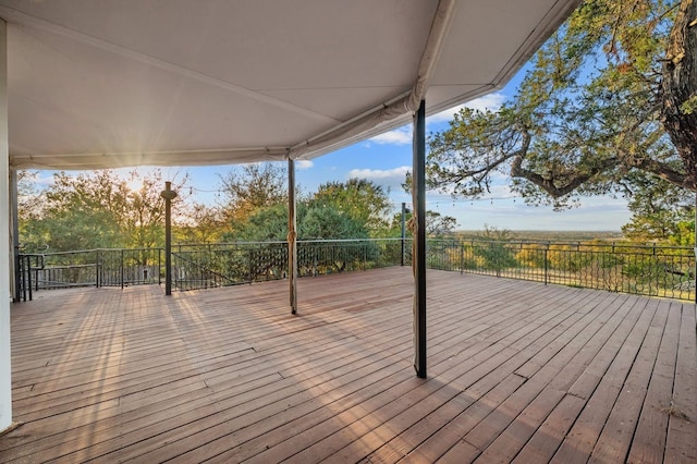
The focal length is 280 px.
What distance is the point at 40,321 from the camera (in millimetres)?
3582

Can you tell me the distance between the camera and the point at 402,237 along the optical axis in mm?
8977

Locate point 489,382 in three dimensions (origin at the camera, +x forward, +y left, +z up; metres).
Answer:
(2.20, -1.09, -1.16)

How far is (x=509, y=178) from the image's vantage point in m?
7.53

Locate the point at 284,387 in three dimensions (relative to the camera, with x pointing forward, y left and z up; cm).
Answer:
(212, 48, -116)

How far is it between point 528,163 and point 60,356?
862 cm

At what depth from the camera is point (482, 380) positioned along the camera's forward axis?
2.22 meters

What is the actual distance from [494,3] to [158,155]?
4330 mm

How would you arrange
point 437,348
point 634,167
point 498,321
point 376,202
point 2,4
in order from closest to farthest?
point 2,4, point 437,348, point 498,321, point 634,167, point 376,202

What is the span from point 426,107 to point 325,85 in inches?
36.7

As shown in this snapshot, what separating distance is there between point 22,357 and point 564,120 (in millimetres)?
9096

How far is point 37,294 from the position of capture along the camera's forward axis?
5.12m

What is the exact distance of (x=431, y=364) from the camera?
2.51 m

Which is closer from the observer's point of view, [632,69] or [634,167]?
[632,69]

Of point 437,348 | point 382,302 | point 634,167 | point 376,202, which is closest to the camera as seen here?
point 437,348

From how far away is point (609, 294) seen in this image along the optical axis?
500 centimetres

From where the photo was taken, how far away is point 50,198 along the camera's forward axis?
9.98 metres

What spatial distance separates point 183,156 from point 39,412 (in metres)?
3.21

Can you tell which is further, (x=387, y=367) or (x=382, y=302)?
(x=382, y=302)

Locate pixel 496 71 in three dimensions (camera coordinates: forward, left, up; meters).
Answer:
(1.95, -1.01, 1.10)

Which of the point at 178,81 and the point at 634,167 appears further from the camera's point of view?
the point at 634,167

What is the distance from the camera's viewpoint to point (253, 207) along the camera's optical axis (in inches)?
430

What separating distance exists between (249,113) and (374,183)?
834 cm
